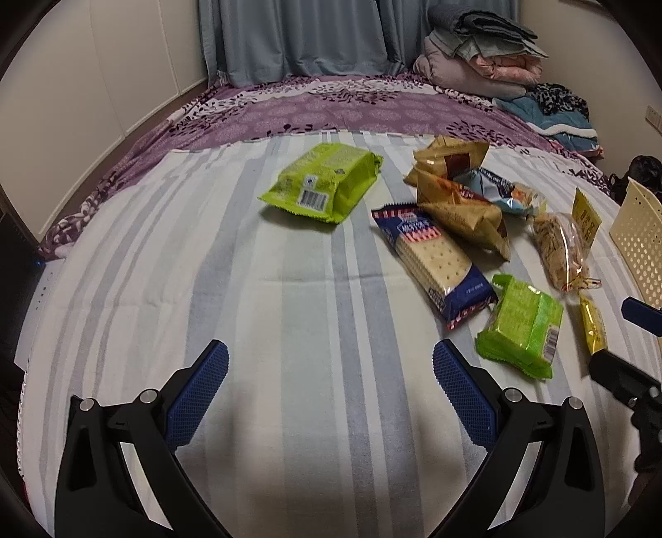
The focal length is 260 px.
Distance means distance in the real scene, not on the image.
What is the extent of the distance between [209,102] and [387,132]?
859 millimetres

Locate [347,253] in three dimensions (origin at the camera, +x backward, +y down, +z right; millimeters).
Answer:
(-209, -14, 16)

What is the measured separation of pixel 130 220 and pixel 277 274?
27.8 cm

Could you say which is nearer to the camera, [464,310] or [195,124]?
[464,310]

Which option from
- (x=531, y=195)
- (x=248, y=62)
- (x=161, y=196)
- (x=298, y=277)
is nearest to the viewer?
(x=298, y=277)

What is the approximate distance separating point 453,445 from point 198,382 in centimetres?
14.5

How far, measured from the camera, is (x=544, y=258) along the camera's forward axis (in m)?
0.19

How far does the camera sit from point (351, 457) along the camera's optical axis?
118mm

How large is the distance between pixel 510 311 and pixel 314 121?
25.87 inches

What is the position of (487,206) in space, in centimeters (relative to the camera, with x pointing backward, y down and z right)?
(-15.6, -4.7, 11.6)

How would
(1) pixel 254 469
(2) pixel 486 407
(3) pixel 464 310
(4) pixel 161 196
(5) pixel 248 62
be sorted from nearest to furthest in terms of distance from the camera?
(2) pixel 486 407 → (1) pixel 254 469 → (3) pixel 464 310 → (4) pixel 161 196 → (5) pixel 248 62

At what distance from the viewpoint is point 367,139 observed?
50.6cm

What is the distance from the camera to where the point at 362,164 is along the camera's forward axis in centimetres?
25.3

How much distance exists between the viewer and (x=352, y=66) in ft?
3.32

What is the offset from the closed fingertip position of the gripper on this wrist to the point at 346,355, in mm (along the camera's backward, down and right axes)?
(-26, 19, 12)

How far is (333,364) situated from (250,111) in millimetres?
864

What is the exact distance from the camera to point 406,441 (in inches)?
4.77

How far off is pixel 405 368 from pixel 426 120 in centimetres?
74.2

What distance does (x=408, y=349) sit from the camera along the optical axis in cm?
15.6

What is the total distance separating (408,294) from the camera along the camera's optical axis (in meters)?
0.18

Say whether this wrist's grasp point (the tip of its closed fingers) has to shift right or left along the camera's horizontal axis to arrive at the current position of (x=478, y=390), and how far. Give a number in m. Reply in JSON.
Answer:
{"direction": "right", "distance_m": 0.052}

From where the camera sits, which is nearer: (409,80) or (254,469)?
(254,469)

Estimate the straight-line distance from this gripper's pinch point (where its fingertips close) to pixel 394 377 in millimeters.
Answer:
55

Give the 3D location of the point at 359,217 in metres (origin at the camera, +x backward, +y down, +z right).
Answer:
(-0.238, -0.051, 0.030)

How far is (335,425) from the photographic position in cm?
13.1

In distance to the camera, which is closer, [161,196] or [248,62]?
[161,196]

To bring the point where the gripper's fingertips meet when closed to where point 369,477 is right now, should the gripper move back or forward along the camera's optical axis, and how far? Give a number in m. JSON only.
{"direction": "back", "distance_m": 0.021}
